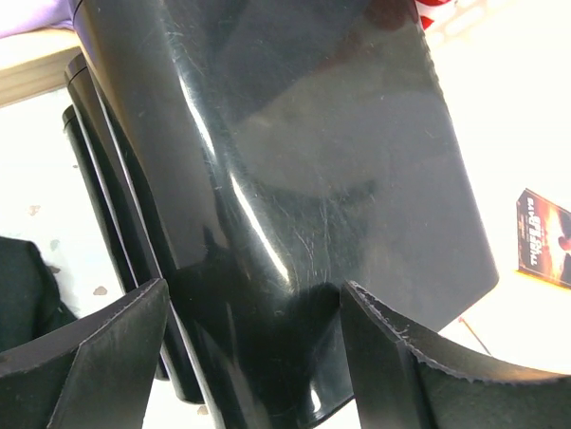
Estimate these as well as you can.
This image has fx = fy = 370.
**What's the along-axis gap between the gripper tips and the black cloth at pixel (13, 306)? Use centimeters. Answer in JSON.**
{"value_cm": 2.1}

**How far is the black cloth at pixel (13, 306) laterally from where the fingertips are? Use centimeters. Answer in JSON. Positive means left.**
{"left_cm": 13.1}

